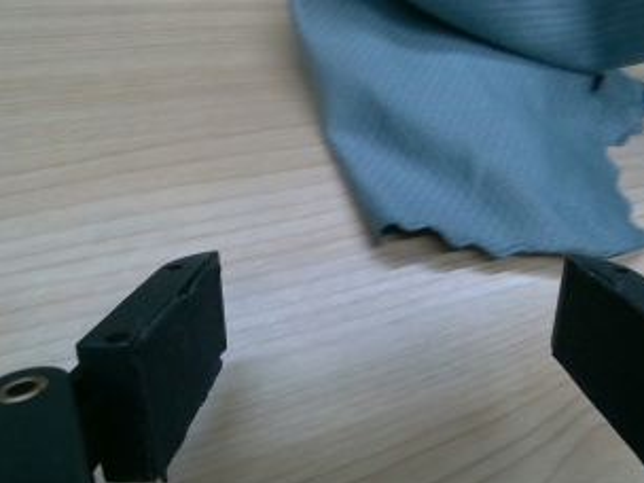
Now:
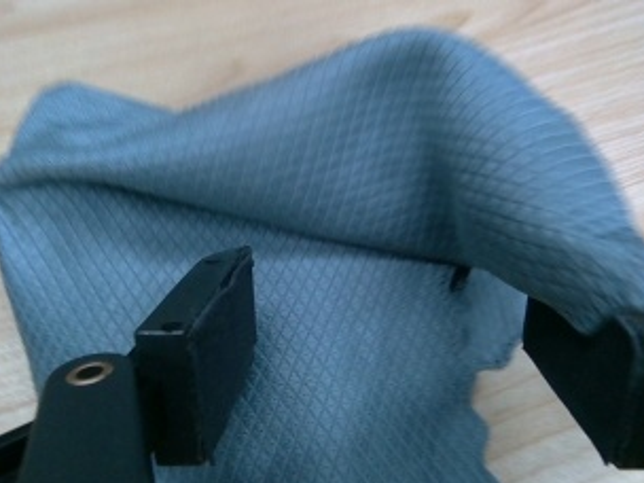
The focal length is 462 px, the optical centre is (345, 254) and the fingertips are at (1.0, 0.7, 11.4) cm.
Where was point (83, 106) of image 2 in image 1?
out of view
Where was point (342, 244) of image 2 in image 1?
[512, 53]
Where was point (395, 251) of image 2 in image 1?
[550, 60]
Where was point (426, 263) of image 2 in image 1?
[572, 73]
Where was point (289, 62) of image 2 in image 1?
out of view
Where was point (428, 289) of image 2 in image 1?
[571, 89]
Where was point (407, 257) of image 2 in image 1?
[559, 67]
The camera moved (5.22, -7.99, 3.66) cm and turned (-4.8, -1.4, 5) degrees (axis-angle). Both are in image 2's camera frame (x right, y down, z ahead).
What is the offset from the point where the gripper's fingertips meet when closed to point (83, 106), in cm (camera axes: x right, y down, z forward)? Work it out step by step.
Match in image 1: out of view, so can't triangulate
Depth ≈ 11.0 cm
Right of the camera = (x - centre x) · depth / focal length = (83 - 345) · 11.0 / 462 = -6.2 cm
Down from the camera = (y - centre y) · depth / focal length = (106 - 254) · 11.0 / 462 = -3.5 cm
From the fingertips = (right, down, depth) - fingertips = (-6.2, -3.5, 11.0) - (1.0, 0.7, 11.4) = (-7.2, -4.2, -0.4) cm
If I closed now, would that point be between the fingertips? no
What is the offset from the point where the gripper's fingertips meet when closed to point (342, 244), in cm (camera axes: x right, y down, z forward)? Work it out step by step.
Match in image 1: (512, 53)
Lens distortion: small
Without the rotation = (512, 53) rotated by (4.8, 1.4, -5) degrees = (511, -12)
Shift in y = -12 - 244 = -256 px
Pixels from centre = -12 - 254 = -266 px
Depth = (focal length · move down - pixels from centre · move ahead) / shift = (462 · (-7.99) - (-266) · 3.66) / (-256) = (-3691.38 - (-973.56)) / (-256) = -2717.82 / (-256) = 10.6 cm
Right of the camera = (x - centre x) · depth / focal length = (342 - 345) · 10.6 / 462 = -0.1 cm
Down from the camera = (y - centre y) · depth / focal length = (244 - 254) · 10.6 / 462 = -0.2 cm
From the fingertips = (right, down, depth) - fingertips = (-0.1, -0.2, 10.6) - (1.0, 0.7, 11.4) = (-1.1, -0.9, -0.8) cm
If I closed now, would that point be between the fingertips? maybe
